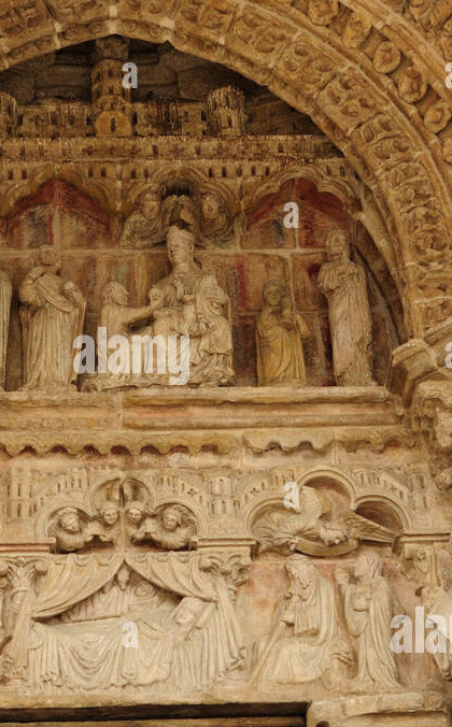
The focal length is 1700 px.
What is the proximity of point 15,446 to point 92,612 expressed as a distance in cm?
104

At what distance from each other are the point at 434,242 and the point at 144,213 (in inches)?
73.1

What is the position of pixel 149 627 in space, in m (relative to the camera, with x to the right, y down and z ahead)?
(-0.42, 1.43, 9.17)

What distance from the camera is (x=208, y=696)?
888 cm

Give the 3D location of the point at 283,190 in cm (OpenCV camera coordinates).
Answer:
(36, -108, 1074)

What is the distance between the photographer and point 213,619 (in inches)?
360

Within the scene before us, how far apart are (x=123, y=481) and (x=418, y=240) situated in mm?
2175

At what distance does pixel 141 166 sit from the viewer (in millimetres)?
10600

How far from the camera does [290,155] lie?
10.7 metres

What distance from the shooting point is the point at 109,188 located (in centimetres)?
1057

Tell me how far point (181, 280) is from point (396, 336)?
1.33m

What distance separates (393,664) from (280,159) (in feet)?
11.0

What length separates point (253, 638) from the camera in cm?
918

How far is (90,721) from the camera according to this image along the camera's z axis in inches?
352

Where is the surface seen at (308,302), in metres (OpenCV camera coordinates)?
(0.50, -0.37, 10.43)

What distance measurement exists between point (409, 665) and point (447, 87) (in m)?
3.26

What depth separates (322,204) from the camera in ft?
35.1

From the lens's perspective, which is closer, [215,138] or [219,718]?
[219,718]

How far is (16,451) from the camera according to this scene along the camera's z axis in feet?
31.2
